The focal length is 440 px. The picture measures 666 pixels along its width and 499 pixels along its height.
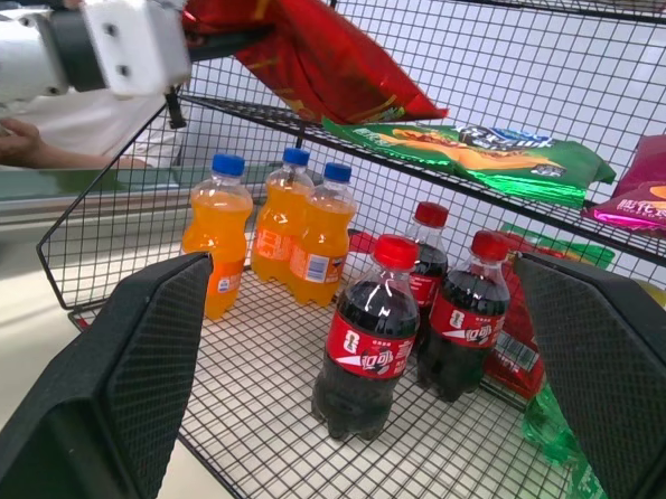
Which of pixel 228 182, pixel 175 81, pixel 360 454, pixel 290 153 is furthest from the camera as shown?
pixel 290 153

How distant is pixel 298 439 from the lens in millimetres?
330

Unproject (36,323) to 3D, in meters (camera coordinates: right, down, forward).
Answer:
(-0.253, 0.064, 0.366)

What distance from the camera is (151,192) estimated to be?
518mm

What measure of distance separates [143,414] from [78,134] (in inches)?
37.65

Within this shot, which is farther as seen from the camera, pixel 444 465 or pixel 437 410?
pixel 437 410

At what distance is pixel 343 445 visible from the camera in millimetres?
335

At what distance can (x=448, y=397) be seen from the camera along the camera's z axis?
411mm

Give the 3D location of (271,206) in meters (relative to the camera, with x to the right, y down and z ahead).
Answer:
(-0.072, -0.050, 0.511)

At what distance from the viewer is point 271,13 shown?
0.230m

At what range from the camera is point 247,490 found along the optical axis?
0.918 ft

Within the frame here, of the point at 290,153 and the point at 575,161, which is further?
the point at 290,153

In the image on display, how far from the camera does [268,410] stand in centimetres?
34.9

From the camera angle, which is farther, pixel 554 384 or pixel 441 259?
pixel 441 259

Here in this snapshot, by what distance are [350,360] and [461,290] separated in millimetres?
121

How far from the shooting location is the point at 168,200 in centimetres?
54.3

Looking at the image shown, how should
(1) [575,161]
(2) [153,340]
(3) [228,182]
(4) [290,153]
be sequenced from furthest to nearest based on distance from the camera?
(4) [290,153], (3) [228,182], (1) [575,161], (2) [153,340]

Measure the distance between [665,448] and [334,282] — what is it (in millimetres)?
438

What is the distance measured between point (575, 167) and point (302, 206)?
0.292 meters

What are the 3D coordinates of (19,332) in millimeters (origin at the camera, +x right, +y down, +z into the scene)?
(-257, 69, 351)

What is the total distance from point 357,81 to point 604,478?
0.683ft

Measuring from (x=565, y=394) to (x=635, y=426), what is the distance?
0.057 feet

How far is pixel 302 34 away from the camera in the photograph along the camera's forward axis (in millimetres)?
220
